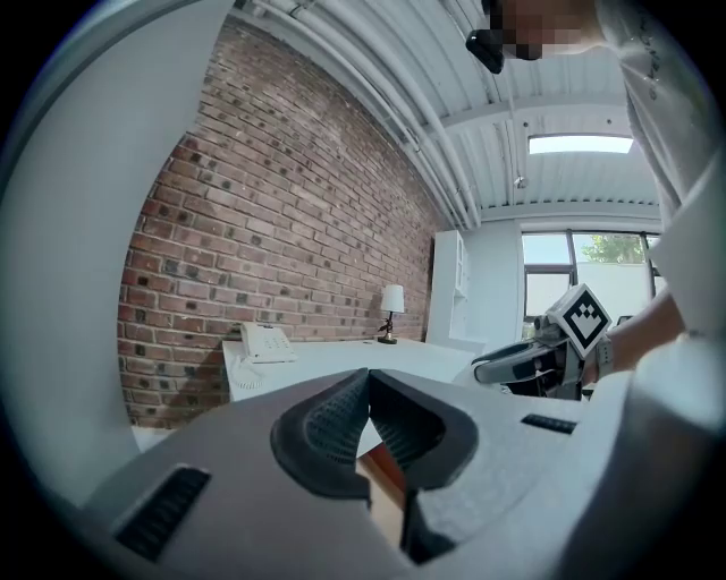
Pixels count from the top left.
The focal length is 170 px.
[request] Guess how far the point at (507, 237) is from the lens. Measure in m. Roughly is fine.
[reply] about 2.30 m
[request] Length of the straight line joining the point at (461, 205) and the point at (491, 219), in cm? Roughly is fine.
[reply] about 91 cm
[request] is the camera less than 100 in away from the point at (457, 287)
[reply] yes
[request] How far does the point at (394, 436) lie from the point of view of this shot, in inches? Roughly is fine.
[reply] about 3 in
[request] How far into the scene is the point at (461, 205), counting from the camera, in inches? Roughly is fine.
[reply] about 82 in
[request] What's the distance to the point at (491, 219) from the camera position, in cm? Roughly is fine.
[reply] about 243 cm
